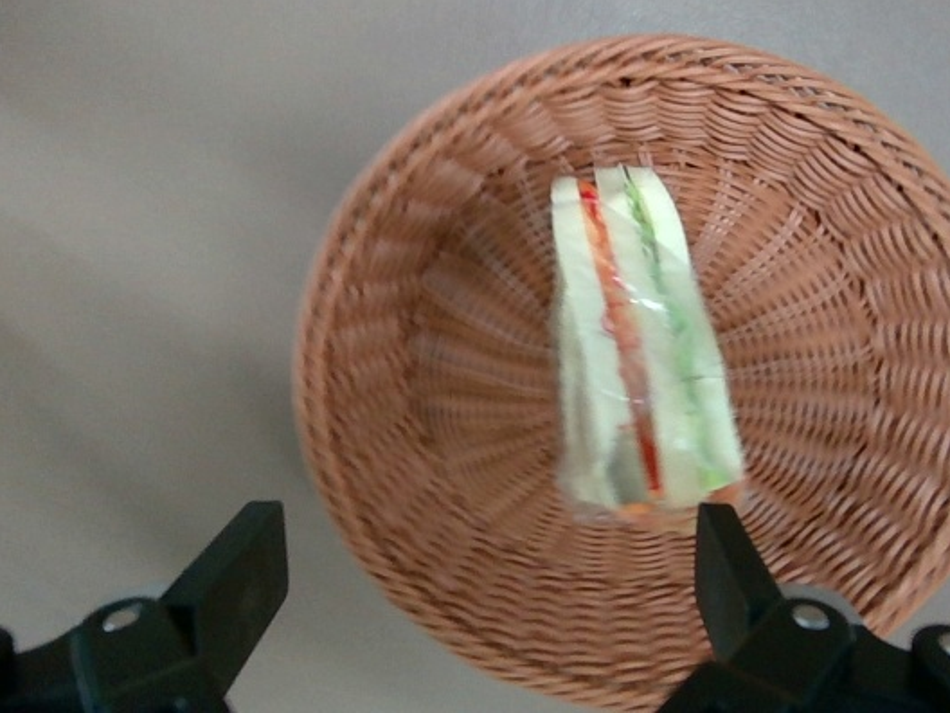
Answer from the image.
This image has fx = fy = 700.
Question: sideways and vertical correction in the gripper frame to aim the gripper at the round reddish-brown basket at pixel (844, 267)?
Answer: Right by 14.3 centimetres; up by 3.8 centimetres

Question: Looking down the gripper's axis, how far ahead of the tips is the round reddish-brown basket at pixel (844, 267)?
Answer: 15.0 centimetres

